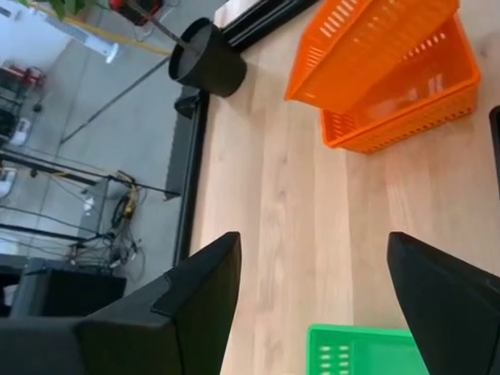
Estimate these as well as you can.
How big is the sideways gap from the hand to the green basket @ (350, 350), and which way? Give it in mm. 52 mm right
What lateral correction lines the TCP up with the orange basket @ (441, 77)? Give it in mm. 154 mm right
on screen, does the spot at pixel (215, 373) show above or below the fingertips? Below
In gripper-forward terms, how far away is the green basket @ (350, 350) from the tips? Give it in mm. Approximately 154 mm
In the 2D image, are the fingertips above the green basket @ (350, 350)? Yes
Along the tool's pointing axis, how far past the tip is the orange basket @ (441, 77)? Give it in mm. Approximately 279 mm
